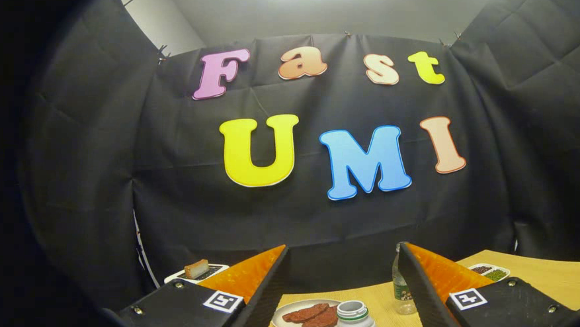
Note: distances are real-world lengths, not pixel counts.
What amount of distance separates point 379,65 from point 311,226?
882mm

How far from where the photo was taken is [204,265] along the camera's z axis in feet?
1.584

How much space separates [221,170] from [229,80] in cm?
47.6

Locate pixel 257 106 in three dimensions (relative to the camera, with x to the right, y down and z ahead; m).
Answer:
(-0.145, -0.270, 0.879)

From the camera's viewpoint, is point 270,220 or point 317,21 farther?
point 317,21

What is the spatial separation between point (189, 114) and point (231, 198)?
0.466 metres

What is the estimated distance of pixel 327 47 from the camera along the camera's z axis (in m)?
0.950

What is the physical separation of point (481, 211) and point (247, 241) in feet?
3.251

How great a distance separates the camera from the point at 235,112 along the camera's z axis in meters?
0.872

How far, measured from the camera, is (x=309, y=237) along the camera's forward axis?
28.42 inches

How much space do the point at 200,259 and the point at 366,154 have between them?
0.807 meters

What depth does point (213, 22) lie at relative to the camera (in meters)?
1.475

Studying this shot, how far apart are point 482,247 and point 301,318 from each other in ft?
2.826

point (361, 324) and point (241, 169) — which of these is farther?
point (241, 169)

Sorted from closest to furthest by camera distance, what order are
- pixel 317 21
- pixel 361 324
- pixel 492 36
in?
pixel 361 324, pixel 492 36, pixel 317 21

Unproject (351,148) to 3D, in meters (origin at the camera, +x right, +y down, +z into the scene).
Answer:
(0.230, -0.065, 0.794)

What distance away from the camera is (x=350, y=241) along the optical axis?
27.80 inches

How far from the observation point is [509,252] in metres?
0.553

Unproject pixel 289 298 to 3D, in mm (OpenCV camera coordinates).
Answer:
(-38, 517, 604)

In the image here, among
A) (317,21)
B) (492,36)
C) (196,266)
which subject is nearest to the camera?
(196,266)

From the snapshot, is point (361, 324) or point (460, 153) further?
point (460, 153)

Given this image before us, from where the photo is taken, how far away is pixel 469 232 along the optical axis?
0.642m

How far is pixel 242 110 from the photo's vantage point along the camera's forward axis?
877mm
